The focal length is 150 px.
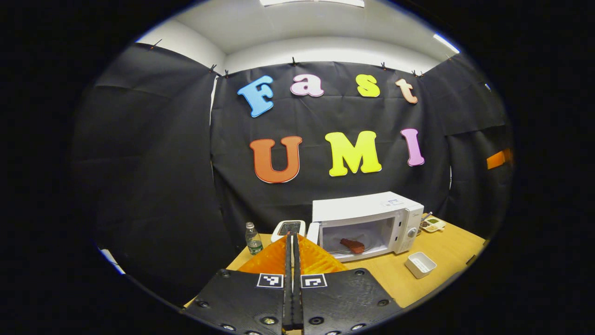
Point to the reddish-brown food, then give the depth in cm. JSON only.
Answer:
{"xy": [353, 245], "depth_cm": 47.1}

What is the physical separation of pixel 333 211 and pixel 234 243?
743mm

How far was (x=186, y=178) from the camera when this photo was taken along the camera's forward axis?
59.9 centimetres

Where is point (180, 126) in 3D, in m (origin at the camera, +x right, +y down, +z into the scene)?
(-0.598, -0.249, 0.564)

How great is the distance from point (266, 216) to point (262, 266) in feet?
2.54

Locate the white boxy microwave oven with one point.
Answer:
[366,223]

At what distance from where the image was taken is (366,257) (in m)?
0.41

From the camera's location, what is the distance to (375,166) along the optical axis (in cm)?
83.4

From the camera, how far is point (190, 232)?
1.838ft

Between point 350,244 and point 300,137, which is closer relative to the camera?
point 350,244

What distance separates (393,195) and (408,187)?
0.40 meters

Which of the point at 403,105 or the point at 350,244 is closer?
the point at 350,244

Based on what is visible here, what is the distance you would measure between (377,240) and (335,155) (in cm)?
56.8

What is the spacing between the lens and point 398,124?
80.7 centimetres

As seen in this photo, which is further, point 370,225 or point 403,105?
point 403,105

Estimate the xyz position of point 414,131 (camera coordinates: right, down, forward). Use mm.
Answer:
(834, -299, 769)

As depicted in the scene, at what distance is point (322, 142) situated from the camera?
847 mm

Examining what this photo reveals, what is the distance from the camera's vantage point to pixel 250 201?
799mm

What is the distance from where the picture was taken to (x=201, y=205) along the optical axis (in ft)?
2.17

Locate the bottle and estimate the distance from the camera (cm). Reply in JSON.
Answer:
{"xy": [253, 239], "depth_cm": 45.2}
